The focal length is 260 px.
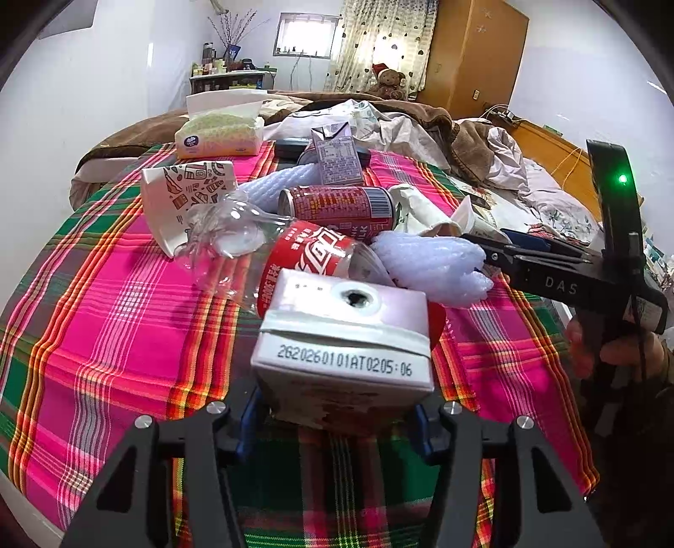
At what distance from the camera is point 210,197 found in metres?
0.195

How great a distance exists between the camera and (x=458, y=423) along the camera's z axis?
0.220 feet

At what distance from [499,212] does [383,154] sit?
1.664 ft

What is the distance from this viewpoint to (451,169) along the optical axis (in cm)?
81.5

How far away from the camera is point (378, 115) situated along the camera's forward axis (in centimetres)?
69.5

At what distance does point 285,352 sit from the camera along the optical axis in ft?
0.238

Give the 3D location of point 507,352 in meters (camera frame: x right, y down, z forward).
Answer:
(0.133, 0.046, 0.163)

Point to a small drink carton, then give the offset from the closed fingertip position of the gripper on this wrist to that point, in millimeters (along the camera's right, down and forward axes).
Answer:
(343, 337), offset (3, -21, -55)

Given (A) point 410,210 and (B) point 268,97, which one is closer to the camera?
(A) point 410,210

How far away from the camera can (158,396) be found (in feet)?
0.350

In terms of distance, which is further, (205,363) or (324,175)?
(324,175)

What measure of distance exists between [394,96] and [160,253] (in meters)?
2.519

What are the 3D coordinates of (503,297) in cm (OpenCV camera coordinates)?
(16.2, 0.6, 21.0)

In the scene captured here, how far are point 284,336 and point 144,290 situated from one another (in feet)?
0.472

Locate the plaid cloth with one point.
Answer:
(105,316)

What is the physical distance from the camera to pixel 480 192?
0.771 meters

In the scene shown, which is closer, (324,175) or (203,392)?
(203,392)

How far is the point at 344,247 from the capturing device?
11.9 cm

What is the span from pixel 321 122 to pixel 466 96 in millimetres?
1696
